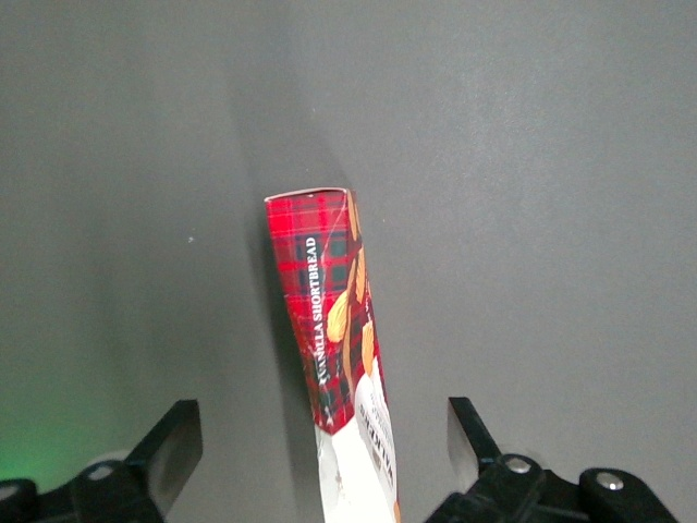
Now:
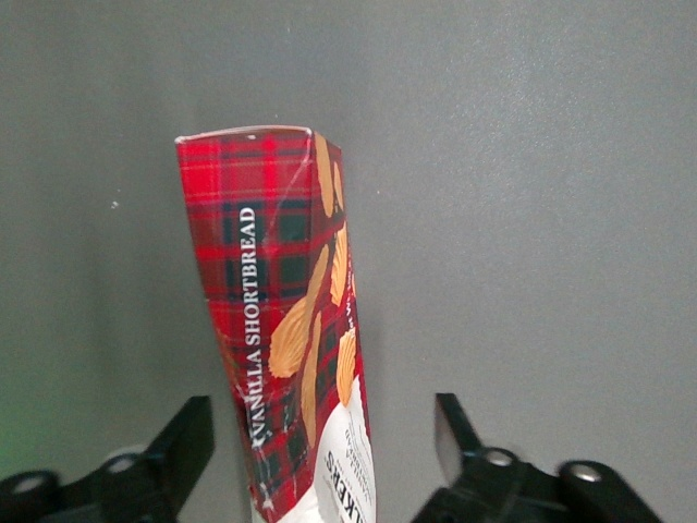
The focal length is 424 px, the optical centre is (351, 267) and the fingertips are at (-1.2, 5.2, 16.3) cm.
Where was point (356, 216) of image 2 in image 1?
[369, 238]
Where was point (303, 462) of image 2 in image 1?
[348, 399]
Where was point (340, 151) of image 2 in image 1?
[356, 194]
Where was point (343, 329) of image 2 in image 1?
[364, 321]
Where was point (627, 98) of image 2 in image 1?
[558, 144]
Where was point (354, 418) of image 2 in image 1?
[375, 387]
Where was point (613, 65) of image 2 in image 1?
[546, 122]
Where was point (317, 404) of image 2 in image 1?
[351, 369]
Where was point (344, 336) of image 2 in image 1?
[365, 326]
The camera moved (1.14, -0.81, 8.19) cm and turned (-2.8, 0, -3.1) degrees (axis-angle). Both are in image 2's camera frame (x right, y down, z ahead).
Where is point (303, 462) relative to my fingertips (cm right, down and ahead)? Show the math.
In image 1: (348, 399)
Lens distortion: small
Without the rotation = (348, 399) rotated by (2.8, 0, 3.1) degrees = (342, 376)
Shift in y = 376 - 462 = -86 px
Pixels from centre = 376 - 267 = 109 px
Depth = (focal length * move down - pixels from centre * move ahead) / shift = (424 * (-0.81) - 109 * 8.19) / (-86) = (-343.44 - 892.71) / (-86) = -1236.15 / (-86) = 14.4 cm
Right of the camera = (x - centre x) * depth / focal length = (303 - 351) * 14.4 / 424 = -1.6 cm
Down from the camera = (y - centre y) * depth / focal length = (462 - 267) * 14.4 / 424 = 6.6 cm
Offset = (right, down, depth) - fingertips = (-1.6, 6.6, 14.4) - (-1.2, 5.2, 16.3) = (-0.4, 1.4, -1.9) cm
Between the fingers? maybe
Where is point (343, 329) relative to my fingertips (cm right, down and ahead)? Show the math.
In image 1: (364, 321)
Lens distortion: small
Without the rotation = (364, 321) rotated by (2.8, 0, 3.1) degrees = (362, 301)
Shift in y = 301 - 329 = -28 px
Pixels from centre = 301 - 267 = 34 px
Depth = (focal length * move down - pixels from centre * move ahead) / shift = (424 * (-0.81) - 34 * 8.19) / (-28) = (-343.44 - 278.46) / (-28) = -621.9 / (-28) = 22.2 cm
Right of the camera = (x - centre x) * depth / focal length = (343 - 351) * 22.2 / 424 = -0.4 cm
Down from the camera = (y - centre y) * depth / focal length = (329 - 267) * 22.2 / 424 = 3.2 cm
Offset = (right, down, depth) - fingertips = (-0.4, 3.2, 22.2) - (-1.2, 5.2, 16.3) = (0.8, -2.0, 5.9) cm
Between the fingers? no
